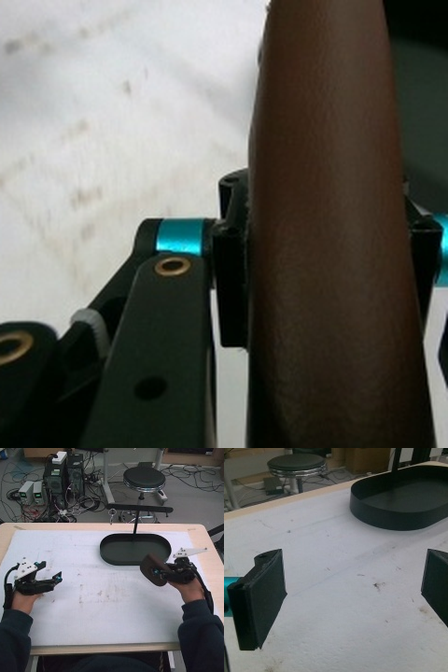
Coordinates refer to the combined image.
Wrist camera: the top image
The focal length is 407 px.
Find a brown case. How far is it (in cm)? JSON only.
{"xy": [334, 232], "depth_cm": 7.0}
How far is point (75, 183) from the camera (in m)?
0.273
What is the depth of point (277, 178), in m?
0.077
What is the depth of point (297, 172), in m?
0.075
